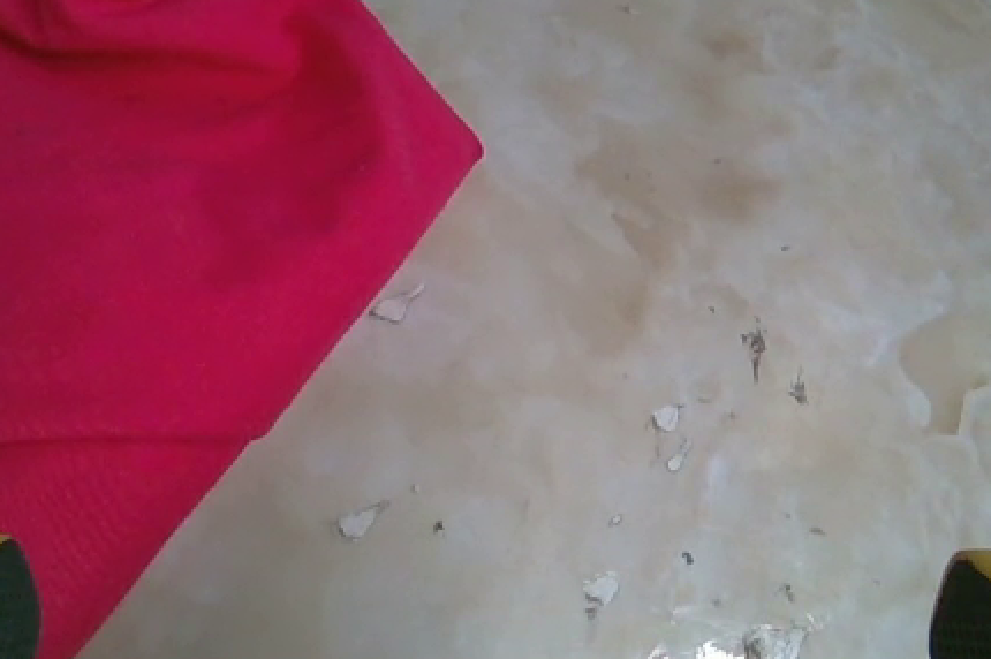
Operator: The pink shirt located at (8,206) is on the left or the right of the end effector?
Robot: left
Operator: what depth is the pink shirt located at (8,206) at
Robot: about 17.8 cm
